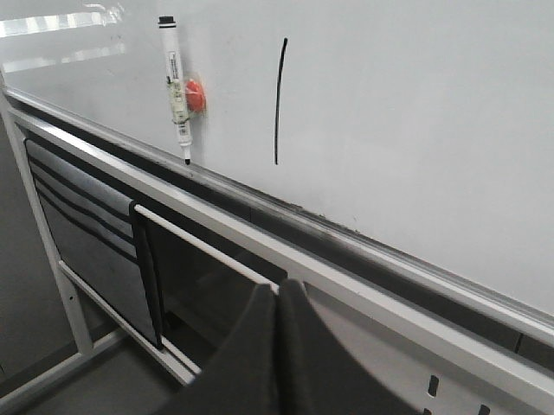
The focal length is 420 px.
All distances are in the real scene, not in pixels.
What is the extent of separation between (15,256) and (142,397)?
1.718 feet

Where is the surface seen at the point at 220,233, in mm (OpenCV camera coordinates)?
(-66, 39, 465)

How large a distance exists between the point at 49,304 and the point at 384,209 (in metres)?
1.064

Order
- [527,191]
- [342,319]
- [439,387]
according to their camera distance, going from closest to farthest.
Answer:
1. [527,191]
2. [439,387]
3. [342,319]

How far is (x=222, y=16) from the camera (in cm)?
34.6

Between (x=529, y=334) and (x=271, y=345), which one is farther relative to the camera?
(x=529, y=334)

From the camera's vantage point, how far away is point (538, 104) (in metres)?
0.217

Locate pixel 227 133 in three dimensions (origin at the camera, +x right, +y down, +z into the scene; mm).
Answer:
(-50, -61, 398)

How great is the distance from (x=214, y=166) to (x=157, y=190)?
0.129 m

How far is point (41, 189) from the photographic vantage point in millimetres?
863

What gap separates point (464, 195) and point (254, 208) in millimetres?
203

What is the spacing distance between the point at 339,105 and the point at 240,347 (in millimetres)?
244

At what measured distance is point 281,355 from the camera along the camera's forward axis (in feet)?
0.302

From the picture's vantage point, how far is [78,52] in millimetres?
546

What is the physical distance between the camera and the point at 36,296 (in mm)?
1057

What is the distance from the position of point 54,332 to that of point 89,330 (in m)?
0.098

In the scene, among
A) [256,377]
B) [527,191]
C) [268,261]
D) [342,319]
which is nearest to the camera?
[256,377]

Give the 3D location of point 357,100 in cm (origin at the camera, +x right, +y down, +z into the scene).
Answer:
(5.3, -6.6, 28.8)

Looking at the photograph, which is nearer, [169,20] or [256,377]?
[256,377]

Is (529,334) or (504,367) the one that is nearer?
(529,334)

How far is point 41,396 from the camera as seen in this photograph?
3.854 ft

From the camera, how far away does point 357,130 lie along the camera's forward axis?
0.973 feet

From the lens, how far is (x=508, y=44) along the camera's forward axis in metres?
0.216
